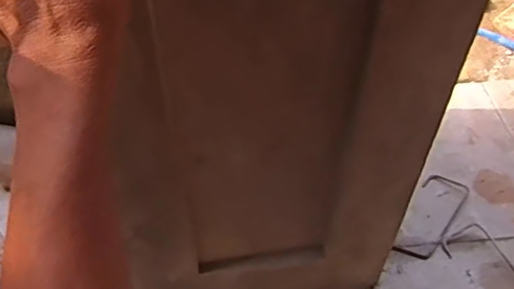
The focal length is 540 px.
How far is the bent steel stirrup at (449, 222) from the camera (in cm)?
94.5
